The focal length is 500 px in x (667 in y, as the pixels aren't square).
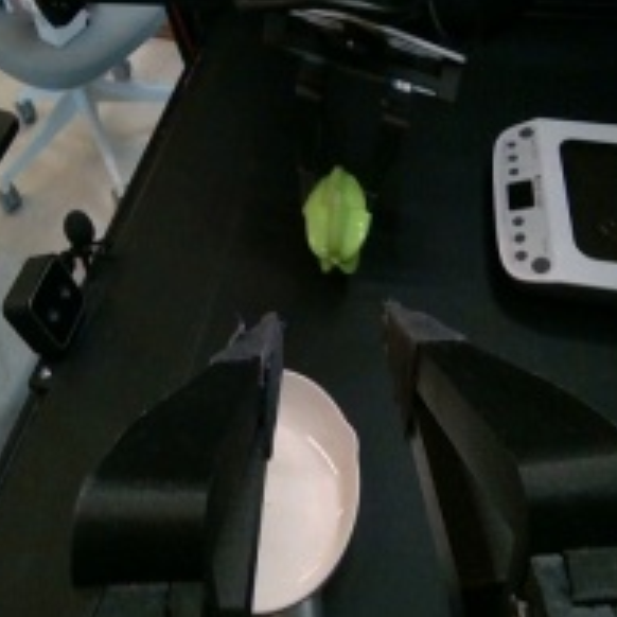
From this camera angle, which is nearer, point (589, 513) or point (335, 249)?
point (589, 513)

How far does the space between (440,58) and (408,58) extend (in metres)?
0.021

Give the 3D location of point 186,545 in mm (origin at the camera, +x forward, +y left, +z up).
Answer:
(73, 18, -26)

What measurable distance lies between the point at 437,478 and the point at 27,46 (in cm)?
141.5

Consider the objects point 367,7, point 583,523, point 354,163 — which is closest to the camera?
point 583,523

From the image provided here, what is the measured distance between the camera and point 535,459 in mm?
77

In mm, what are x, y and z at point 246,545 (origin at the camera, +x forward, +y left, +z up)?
(111, 14, -39)

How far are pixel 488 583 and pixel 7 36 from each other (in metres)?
1.479

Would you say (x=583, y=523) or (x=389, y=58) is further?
(x=389, y=58)

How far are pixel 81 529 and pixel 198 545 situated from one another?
1.7 centimetres

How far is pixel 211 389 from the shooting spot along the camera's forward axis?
10.2cm

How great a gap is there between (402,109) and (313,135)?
73mm

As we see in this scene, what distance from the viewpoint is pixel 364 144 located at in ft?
1.481

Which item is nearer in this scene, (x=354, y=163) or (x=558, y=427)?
(x=558, y=427)

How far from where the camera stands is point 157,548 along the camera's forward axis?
0.240 ft

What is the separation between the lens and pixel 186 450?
8.4 centimetres

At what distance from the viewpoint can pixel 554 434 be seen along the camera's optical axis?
81 millimetres

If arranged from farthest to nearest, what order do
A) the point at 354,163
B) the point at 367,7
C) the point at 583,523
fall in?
1. the point at 354,163
2. the point at 367,7
3. the point at 583,523

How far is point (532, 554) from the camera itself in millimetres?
75

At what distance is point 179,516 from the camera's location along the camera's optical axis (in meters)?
0.074

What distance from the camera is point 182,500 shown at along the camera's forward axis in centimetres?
7.5

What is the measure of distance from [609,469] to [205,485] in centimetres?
6.0

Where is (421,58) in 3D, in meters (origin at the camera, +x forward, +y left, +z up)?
(0.337, -0.078, 0.129)
